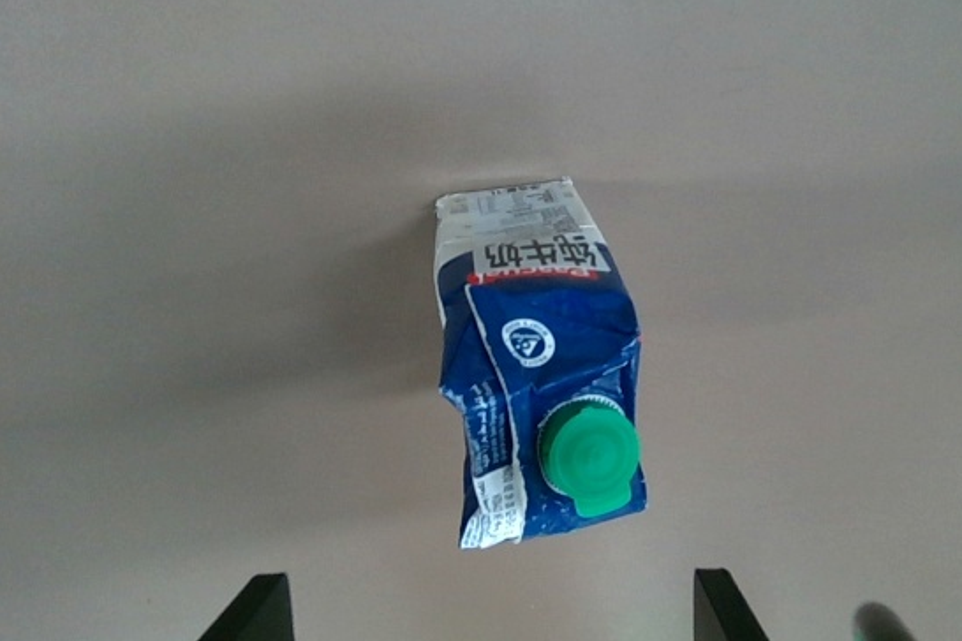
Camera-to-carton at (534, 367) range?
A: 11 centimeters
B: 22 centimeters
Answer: B
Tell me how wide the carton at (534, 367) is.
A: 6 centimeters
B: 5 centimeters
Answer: A
